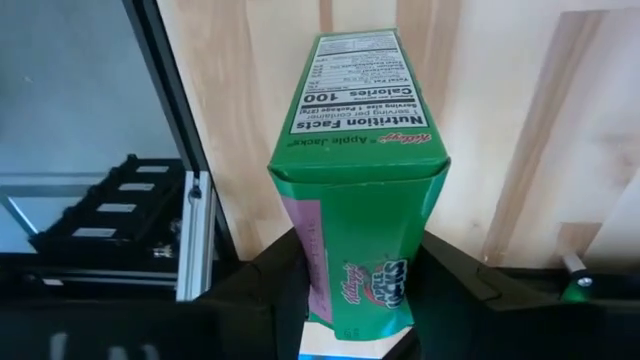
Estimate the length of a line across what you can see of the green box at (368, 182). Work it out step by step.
Physical size ≈ 3.6 cm
Opposite edges: (284, 205), (450, 160)
Apparent size = √((450 - 284)² + (205 - 160)²) = 172 px
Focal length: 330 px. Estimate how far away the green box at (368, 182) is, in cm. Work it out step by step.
Distance from the camera = focal length × physical size / apparent size = 330 × 3.6 / 172 = 6.9 cm
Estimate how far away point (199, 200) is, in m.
0.26
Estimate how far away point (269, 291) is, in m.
0.06
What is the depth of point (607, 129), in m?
0.22
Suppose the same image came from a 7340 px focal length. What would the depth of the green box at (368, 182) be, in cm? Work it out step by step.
Distance from the camera = focal length × physical size / apparent size = 7340 × 3.6 / 172 = 153.6 cm
